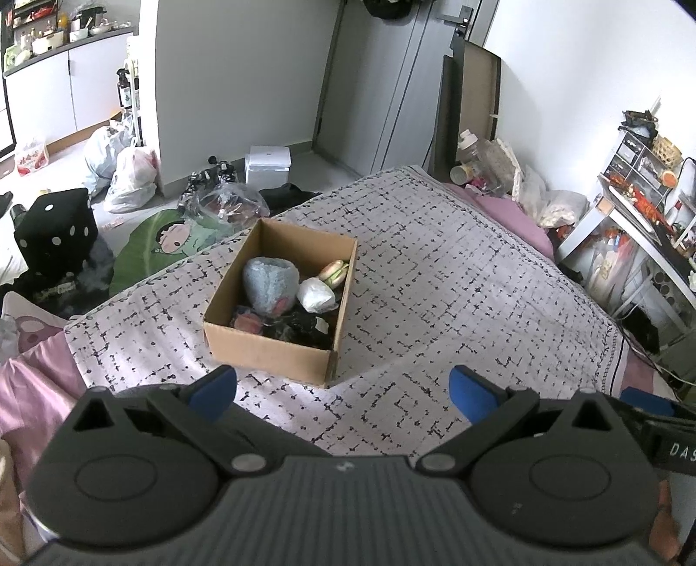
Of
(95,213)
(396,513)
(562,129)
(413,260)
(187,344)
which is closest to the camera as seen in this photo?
(396,513)

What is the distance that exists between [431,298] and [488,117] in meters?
0.900

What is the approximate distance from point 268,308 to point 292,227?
0.445 ft

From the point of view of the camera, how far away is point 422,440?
366 millimetres

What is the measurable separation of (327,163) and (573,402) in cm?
181.2

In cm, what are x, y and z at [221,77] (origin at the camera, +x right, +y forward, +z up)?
(-51.8, 107.4, 90.0)

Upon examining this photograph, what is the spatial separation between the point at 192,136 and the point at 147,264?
1.967 ft

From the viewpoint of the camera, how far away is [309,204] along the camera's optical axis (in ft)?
2.078

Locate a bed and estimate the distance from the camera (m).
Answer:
(435, 270), 0.589 m

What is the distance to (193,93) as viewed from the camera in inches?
40.95

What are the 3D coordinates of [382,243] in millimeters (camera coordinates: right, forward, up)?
(73, 610, 90)

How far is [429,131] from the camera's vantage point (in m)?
1.249

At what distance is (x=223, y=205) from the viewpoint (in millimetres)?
1168

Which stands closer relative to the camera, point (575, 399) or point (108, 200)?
point (575, 399)

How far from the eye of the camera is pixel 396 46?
111.2cm

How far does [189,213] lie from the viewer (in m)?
1.117

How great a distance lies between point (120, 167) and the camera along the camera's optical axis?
3.457 feet

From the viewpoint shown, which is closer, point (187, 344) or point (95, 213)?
point (187, 344)
